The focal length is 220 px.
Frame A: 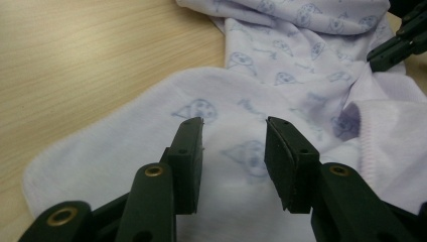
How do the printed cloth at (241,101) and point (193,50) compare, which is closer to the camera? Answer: the printed cloth at (241,101)
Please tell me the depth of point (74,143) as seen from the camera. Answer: approx. 139 millimetres
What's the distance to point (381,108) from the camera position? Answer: approx. 166 millimetres
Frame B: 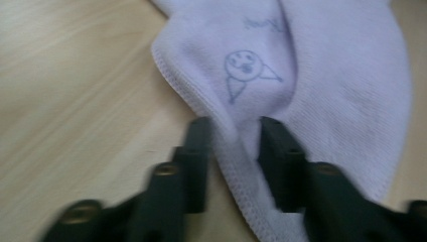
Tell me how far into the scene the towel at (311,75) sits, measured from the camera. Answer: approx. 147 millimetres
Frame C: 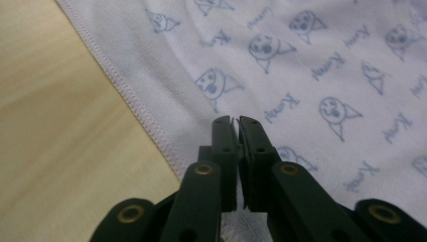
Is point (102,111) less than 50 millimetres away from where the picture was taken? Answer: no
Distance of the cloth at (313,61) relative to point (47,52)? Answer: approx. 176 millimetres
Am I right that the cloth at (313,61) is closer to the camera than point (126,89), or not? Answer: no
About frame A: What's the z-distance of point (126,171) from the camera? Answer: approx. 138 millimetres
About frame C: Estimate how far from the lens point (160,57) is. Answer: approx. 124 millimetres
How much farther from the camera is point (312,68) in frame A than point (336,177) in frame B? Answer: 178 millimetres
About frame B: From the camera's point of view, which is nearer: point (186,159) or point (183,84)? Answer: point (186,159)
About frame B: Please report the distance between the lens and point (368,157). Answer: approx. 120 millimetres
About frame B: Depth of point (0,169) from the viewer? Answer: approx. 95 millimetres
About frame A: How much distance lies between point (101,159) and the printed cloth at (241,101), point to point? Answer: approx. 111 millimetres
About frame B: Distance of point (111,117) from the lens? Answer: approx. 116 millimetres
